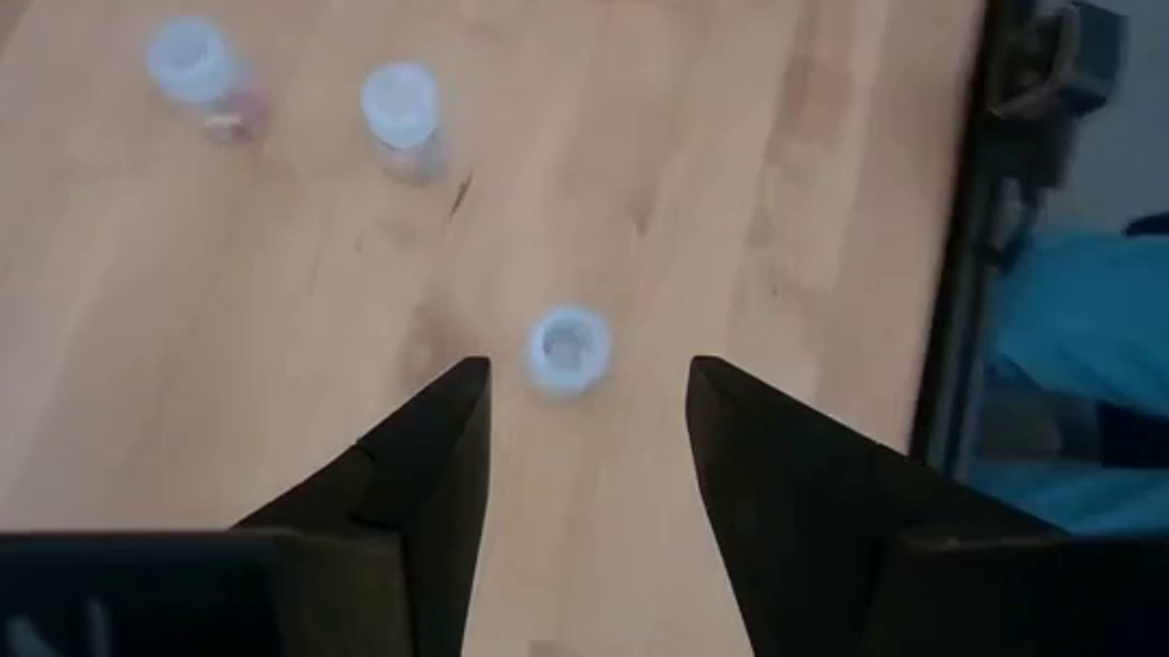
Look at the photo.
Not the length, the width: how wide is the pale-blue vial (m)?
0.032 m
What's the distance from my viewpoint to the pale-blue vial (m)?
0.275 m
